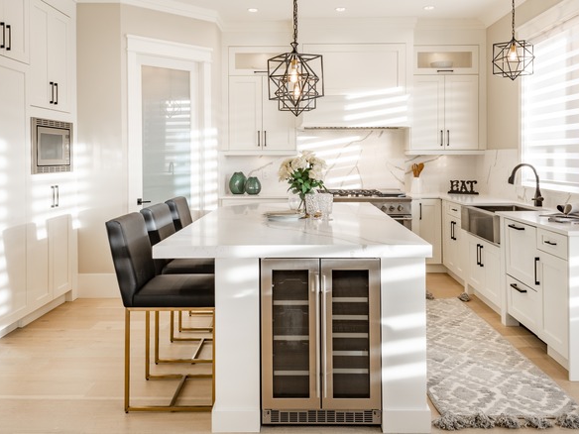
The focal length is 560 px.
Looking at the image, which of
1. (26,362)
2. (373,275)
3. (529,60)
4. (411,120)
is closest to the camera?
(373,275)

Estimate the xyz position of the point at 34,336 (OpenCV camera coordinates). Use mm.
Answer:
(-1852, 868, 4097)

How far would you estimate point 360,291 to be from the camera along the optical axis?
248cm

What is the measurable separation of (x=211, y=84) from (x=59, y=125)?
1.54 meters

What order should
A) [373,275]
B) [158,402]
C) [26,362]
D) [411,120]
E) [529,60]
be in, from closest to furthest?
[373,275] < [158,402] < [26,362] < [529,60] < [411,120]

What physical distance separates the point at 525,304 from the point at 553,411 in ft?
3.87

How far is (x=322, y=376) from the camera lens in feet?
8.17

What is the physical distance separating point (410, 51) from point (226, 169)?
2.39m

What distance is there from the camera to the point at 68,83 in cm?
494

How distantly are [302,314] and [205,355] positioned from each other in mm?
1350

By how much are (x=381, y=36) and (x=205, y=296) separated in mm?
4166

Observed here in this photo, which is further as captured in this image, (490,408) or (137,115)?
(137,115)

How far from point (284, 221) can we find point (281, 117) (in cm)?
297

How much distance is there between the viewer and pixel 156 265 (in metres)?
3.17

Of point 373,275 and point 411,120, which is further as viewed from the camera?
point 411,120

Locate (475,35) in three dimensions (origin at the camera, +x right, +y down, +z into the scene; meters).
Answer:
(2.00, -1.96, 5.92)

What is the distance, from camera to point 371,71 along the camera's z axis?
5.85 m

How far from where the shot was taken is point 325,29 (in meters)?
5.85

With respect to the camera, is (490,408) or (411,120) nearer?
(490,408)

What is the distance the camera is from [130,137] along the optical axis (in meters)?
5.15

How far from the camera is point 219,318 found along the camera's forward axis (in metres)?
2.50

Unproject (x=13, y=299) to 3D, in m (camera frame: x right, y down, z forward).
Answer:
(-1.98, 0.59, 4.06)

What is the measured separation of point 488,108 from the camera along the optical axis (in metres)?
5.90
